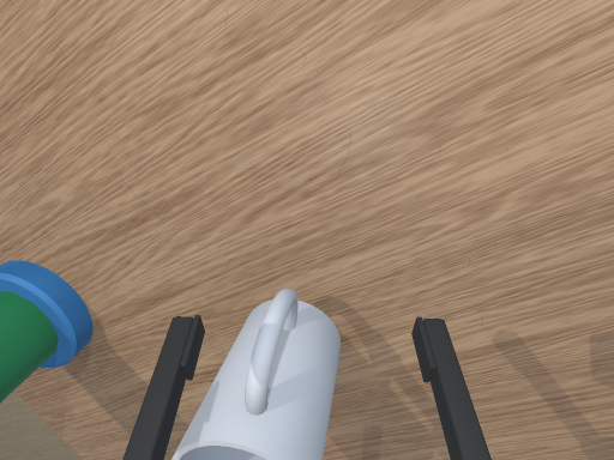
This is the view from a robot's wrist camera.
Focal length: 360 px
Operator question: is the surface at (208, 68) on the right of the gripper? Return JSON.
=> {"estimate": false}
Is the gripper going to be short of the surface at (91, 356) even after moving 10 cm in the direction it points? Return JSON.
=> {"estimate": false}
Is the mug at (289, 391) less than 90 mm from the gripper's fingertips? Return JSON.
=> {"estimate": true}
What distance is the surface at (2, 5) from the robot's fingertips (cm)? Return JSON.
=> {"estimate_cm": 22.9}
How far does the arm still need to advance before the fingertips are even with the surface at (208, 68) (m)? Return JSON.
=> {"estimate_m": 0.115}
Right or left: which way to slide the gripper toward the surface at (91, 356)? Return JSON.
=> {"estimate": "left"}
